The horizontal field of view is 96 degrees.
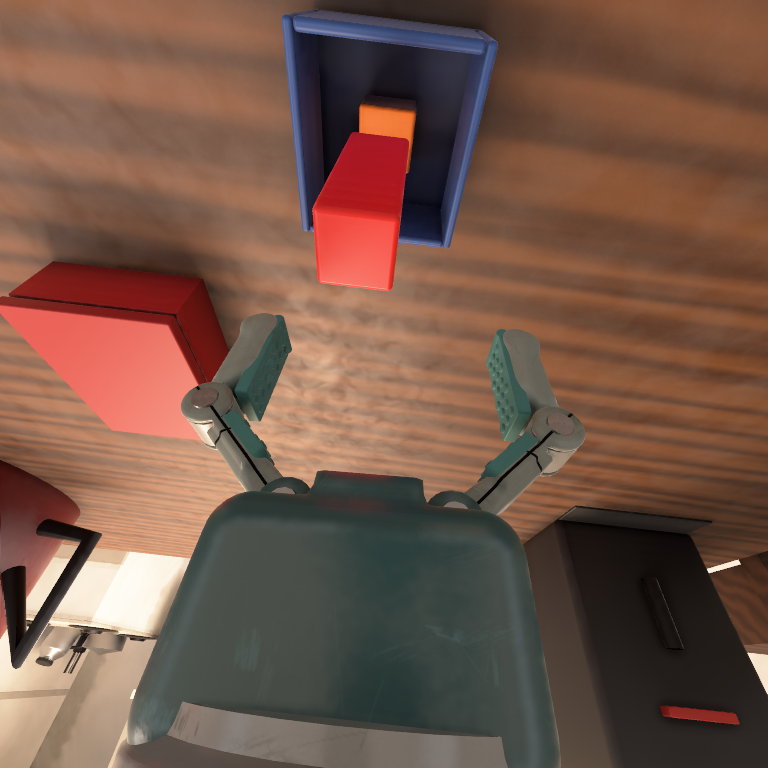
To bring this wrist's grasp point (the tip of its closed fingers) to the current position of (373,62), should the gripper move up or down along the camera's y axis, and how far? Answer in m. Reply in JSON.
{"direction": "up", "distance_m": 0.169}

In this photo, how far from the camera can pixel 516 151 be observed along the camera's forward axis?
0.754 feet

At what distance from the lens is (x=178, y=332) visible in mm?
295

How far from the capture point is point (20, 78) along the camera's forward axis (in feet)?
0.73

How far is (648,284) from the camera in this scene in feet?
0.97

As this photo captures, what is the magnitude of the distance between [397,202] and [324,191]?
0.02 meters

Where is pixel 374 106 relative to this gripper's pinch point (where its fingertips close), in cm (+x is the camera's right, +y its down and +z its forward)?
(-0.7, -13.8, 7.1)

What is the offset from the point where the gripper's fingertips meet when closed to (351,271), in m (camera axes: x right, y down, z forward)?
(-0.013, -0.024, 0.002)

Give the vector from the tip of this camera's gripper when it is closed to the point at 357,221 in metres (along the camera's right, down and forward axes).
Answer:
(-0.010, -0.035, -0.012)

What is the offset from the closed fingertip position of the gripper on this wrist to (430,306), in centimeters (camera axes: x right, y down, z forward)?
(4.3, -5.9, 21.1)

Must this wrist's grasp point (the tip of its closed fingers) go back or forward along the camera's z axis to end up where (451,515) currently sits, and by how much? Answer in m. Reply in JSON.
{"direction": "back", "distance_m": 0.060}

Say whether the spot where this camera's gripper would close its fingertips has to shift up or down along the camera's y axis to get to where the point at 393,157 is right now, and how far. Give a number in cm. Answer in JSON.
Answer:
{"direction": "up", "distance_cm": 7.7}

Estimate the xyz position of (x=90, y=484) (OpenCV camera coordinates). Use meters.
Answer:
(-0.654, 0.224, 0.762)

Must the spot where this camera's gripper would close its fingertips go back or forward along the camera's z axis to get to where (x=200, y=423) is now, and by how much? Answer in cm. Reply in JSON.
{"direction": "back", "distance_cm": 3.1}

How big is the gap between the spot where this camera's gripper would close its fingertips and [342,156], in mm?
79

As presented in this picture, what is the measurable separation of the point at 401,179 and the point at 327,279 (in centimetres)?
4.6

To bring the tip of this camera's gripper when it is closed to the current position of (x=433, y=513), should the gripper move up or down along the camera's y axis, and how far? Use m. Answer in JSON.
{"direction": "down", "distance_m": 0.039}

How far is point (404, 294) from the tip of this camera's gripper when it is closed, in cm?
21.5

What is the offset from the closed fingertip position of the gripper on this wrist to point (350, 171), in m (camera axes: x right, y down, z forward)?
(-0.014, -0.063, 0.008)

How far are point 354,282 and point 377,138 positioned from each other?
0.270ft
